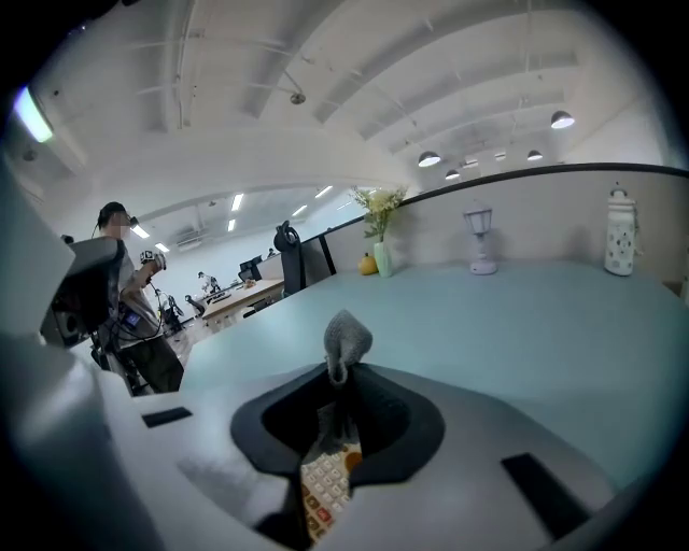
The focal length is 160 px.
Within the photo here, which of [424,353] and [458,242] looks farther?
[458,242]

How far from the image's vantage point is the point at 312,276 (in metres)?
1.17

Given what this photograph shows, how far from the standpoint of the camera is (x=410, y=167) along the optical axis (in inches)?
190.70

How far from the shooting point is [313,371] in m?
0.09

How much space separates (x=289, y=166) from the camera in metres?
2.33

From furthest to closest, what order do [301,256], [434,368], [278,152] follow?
[278,152] > [301,256] > [434,368]

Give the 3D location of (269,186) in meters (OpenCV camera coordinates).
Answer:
(-1.185, -1.472, 2.207)

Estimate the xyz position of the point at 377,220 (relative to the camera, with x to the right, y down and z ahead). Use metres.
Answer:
(0.108, -0.203, 0.522)

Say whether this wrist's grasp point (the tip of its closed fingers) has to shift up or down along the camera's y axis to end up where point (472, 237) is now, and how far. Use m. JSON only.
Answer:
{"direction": "up", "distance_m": 0.188}

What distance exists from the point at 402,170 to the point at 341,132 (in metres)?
2.49

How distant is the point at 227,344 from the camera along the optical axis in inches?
15.26

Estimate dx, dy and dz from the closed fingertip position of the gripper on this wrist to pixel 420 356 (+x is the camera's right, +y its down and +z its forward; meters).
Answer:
(0.106, 0.048, 0.085)

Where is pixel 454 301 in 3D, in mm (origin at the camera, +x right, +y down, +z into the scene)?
(215, 42, 282)

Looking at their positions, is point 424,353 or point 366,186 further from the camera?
point 366,186

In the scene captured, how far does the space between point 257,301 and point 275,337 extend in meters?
1.03

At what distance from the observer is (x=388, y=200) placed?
472 millimetres

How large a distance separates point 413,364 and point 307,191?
5.43 meters

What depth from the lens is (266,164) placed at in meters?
2.08

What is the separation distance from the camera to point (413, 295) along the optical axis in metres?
0.37

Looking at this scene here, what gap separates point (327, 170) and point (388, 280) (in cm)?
320.4

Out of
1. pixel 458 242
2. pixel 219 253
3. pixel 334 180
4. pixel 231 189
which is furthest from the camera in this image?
pixel 219 253

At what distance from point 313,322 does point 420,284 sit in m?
0.30

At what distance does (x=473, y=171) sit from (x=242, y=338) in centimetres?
677.6

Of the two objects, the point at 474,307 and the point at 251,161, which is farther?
the point at 251,161

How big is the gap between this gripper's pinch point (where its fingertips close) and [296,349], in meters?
0.22

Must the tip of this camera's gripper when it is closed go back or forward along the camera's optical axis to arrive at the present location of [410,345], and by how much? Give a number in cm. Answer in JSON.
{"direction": "forward", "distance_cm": 11.1}

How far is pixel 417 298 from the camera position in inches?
13.74
